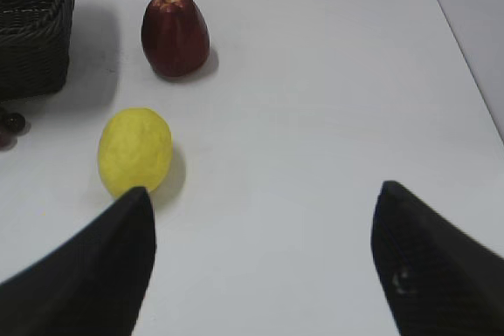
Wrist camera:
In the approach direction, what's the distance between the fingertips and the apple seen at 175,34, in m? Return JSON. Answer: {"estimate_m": 0.323}
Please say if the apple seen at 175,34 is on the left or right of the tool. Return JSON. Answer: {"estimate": "left"}
